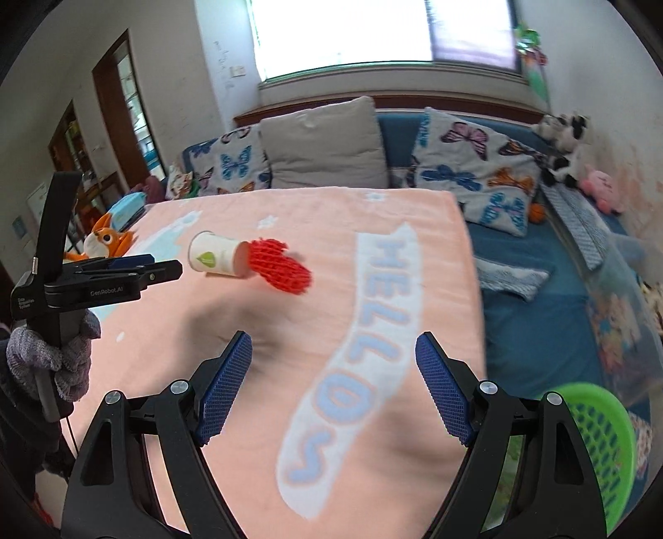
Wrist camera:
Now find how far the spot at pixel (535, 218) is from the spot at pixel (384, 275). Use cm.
93.5 centimeters

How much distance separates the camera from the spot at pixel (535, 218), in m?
0.807 meters

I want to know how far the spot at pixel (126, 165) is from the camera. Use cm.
191.3 centimeters

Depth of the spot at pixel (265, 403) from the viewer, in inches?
8.6 inches

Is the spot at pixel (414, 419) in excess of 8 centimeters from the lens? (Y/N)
Y

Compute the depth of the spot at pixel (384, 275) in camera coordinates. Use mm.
328 millimeters

